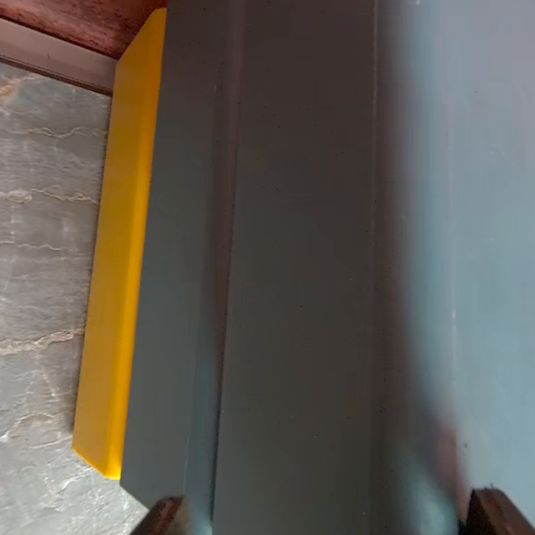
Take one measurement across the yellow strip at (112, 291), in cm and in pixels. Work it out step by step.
Actual size: about 19.8 cm
Edges: (95, 468), (139, 31)
Size in pixels = sqrt((139 - 95)^2 + (468 - 31)^2) = 439 px
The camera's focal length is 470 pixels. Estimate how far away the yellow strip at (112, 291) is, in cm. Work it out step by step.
Depth = focal length * actual size / size in pixels = 470 * 19.8 / 439 = 21.2 cm
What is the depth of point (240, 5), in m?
0.16
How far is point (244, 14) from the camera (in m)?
0.16
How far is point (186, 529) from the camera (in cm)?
8.6
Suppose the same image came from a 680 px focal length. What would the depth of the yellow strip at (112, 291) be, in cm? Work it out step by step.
Depth = focal length * actual size / size in pixels = 680 * 19.8 / 439 = 30.7 cm
